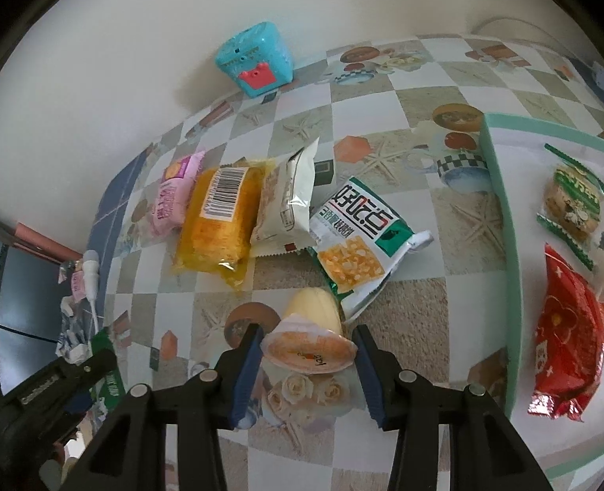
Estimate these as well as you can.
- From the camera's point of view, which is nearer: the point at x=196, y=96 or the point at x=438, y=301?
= point at x=438, y=301
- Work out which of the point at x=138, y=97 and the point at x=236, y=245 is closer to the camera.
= point at x=236, y=245
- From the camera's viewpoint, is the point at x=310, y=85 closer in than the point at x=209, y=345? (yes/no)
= No
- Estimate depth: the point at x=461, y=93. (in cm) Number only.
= 16.1
